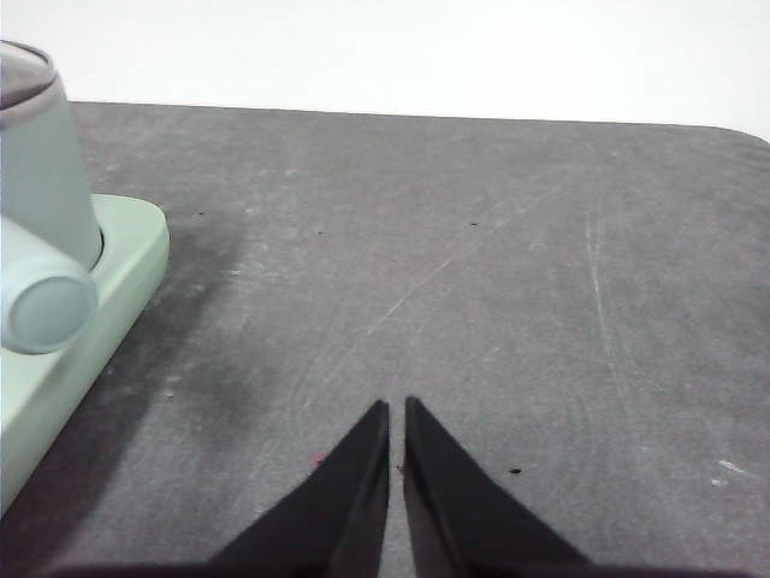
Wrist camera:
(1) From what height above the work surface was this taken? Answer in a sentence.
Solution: The camera is 20.7 centimeters above the work surface.
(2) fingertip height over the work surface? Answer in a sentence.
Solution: The tool tip's height over the work surface is 11.2 centimeters.
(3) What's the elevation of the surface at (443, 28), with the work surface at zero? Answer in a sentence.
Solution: The surface at (443, 28) is 9.8 centimeters above the work surface.
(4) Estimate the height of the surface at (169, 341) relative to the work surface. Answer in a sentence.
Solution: Measured up from the work surface, the surface at (169, 341) is at 0.0 centimeters.
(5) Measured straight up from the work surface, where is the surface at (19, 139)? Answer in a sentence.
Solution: Relative to the work surface, the height of the surface at (19, 139) is 12.7 centimeters.
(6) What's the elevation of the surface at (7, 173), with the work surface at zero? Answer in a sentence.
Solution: The surface at (7, 173) is 11.7 centimeters above the work surface.
